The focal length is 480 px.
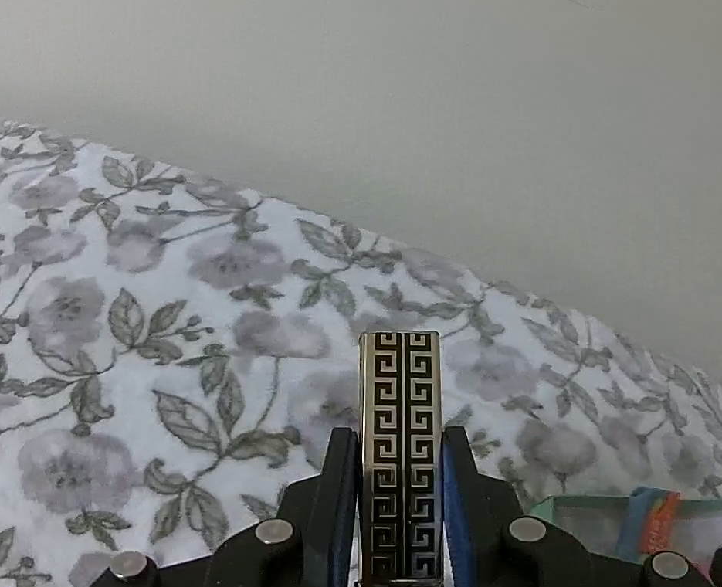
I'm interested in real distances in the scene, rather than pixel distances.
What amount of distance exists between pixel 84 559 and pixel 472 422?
0.254 metres

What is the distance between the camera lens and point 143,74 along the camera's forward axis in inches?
15.42

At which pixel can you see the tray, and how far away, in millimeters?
[617, 508], 266 millimeters

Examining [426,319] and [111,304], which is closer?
[111,304]

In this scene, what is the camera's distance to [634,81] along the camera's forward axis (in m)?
0.307

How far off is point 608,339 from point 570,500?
20.3cm

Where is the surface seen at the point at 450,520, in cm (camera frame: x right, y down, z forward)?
(1.9, 4.9, 9.3)

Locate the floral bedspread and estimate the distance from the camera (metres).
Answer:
[9,368], 0.247 metres

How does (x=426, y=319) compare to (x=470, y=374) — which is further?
(x=426, y=319)

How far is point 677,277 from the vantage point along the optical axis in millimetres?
394

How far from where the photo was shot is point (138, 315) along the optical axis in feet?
0.996

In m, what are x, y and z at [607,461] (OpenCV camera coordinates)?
(0.186, 0.127, 0.309)

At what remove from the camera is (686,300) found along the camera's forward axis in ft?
1.323

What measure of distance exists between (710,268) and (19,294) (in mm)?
606

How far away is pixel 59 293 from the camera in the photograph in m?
0.296

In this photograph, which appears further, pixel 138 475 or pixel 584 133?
pixel 584 133

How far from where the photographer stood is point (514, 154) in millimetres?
372

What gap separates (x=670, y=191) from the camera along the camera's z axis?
35.0 centimetres

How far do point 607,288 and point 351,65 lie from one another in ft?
1.035
